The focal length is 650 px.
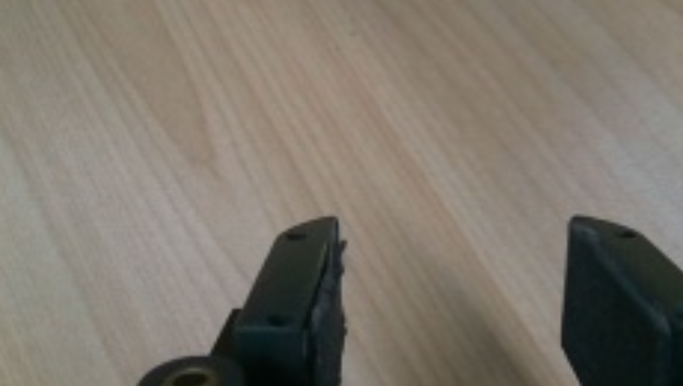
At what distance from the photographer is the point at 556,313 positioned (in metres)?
0.123

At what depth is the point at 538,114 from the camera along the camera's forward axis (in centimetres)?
13.6

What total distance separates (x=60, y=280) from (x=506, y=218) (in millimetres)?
97

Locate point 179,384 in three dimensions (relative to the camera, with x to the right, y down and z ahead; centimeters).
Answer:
(-1.7, 2.0, 6.9)

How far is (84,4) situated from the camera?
0.168 metres

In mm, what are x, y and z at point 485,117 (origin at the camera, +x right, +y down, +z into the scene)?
(31, -16, 138)

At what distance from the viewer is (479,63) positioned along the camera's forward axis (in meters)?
0.142

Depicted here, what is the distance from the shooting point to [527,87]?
13.9 centimetres

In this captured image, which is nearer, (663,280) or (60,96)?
(663,280)

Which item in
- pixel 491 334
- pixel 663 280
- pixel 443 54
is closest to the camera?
pixel 663 280

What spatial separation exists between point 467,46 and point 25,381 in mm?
120

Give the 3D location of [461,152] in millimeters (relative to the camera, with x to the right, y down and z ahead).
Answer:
(26, -9, 137)

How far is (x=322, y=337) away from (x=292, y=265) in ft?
0.042

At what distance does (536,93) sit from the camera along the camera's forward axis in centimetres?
13.8

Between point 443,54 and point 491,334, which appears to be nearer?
point 491,334

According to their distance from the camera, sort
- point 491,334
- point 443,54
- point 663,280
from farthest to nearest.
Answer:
point 443,54 > point 491,334 > point 663,280

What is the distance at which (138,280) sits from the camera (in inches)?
5.62

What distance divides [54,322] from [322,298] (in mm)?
88

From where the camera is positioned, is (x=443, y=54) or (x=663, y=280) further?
(x=443, y=54)

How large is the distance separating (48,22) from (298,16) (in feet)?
0.209

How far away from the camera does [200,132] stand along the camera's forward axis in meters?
0.151

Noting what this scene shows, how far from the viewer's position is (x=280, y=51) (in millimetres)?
153

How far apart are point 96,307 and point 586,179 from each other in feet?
0.353
